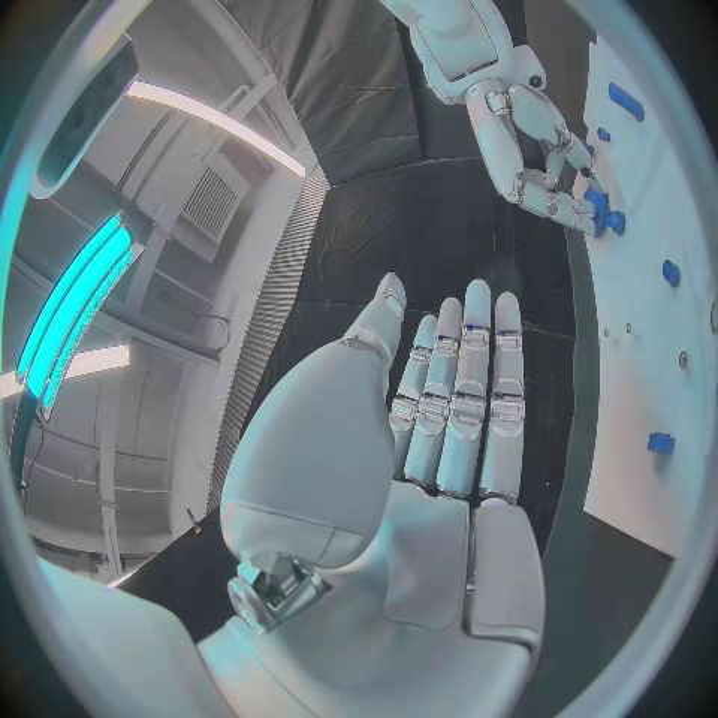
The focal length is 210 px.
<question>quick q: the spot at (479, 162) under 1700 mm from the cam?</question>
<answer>Yes</answer>
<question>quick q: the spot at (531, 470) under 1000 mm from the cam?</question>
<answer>Yes</answer>
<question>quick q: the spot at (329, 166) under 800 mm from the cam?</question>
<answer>No</answer>
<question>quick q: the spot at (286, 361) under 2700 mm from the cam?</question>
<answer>Yes</answer>
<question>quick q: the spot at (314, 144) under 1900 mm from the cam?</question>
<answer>Yes</answer>
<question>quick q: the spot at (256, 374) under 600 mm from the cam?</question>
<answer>No</answer>
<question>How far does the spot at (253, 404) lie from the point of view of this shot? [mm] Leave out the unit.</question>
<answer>1112</answer>
